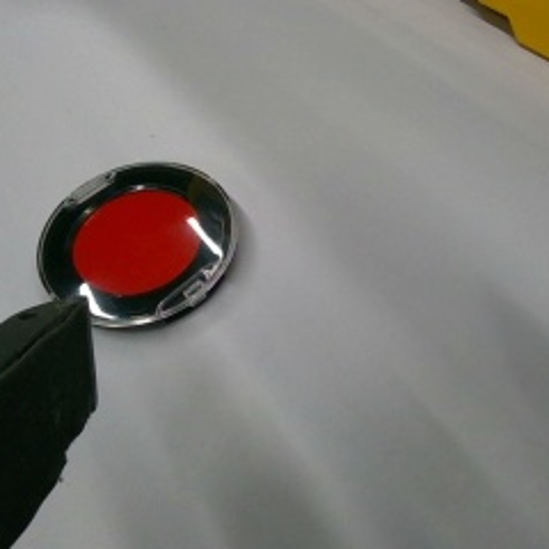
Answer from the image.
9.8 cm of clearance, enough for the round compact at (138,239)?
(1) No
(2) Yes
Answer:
2
